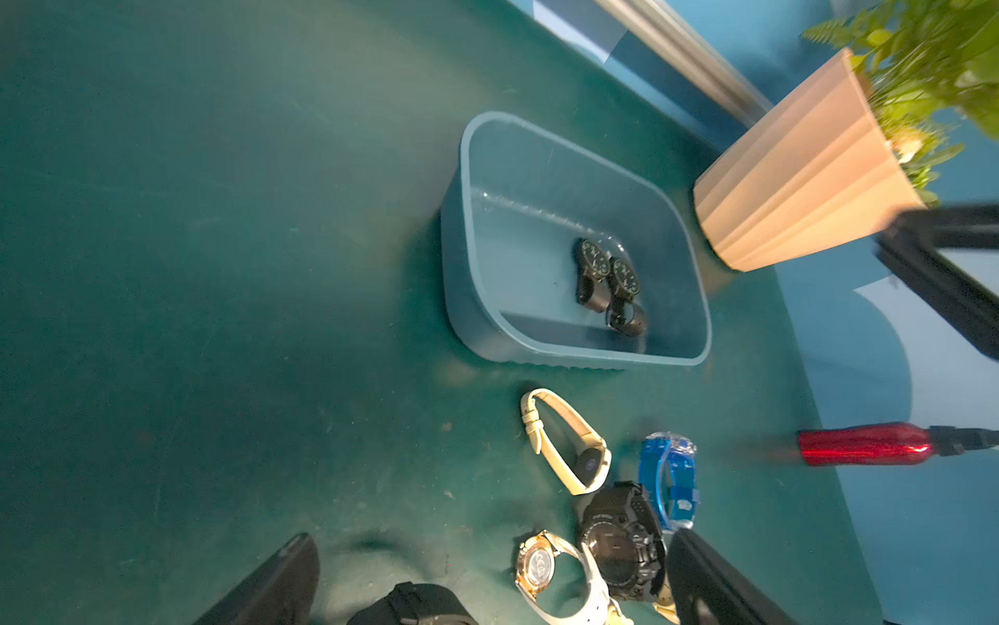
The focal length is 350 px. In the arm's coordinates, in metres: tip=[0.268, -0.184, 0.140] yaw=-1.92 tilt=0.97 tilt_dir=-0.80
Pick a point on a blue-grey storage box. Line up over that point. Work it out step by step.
Blue-grey storage box: pixel (536, 194)
Going straight down, the gripper lands at: (375, 497)
Error right in the picture ≈ 0.106 m
Error up in the picture ≈ 0.226 m
Picture right, in the arm's axes = (cos(yaw), sin(yaw)) = (cos(-1.92), sin(-1.92)) = (-0.342, -0.940)
Picture up, in the arm's axes = (-sin(yaw), cos(yaw)) = (0.940, -0.342)
Move = error right · picture right + error up · picture up = 0.106 · (-0.342, -0.940) + 0.226 · (0.940, -0.342) = (0.176, -0.177) m
Goal = tip + move = (0.268, -0.184) + (0.176, -0.177) = (0.444, -0.361) m
Length of the move = √(0.176² + (-0.177)²) = 0.250 m
Already lined up (within 0.02 m)? 0.250 ≥ 0.02, so no
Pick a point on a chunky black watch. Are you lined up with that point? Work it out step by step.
Chunky black watch: pixel (626, 315)
Going straight down, the gripper lands at: (375, 497)
Error right in the picture ≈ 0.203 m
Error up in the picture ≈ 0.137 m
Picture right, in the arm's axes = (cos(yaw), sin(yaw)) = (cos(-1.92), sin(-1.92)) = (-0.342, -0.940)
Picture up, in the arm's axes = (-sin(yaw), cos(yaw)) = (0.940, -0.342)
Move = error right · picture right + error up · picture up = 0.203 · (-0.342, -0.940) + 0.137 · (0.940, -0.342) = (0.059, -0.238) m
Goal = tip + move = (0.268, -0.184) + (0.059, -0.238) = (0.327, -0.422) m
Length of the move = √(0.059² + (-0.238)²) = 0.245 m
Lined up (within 0.02 m)? 0.245 ≥ 0.02, so no
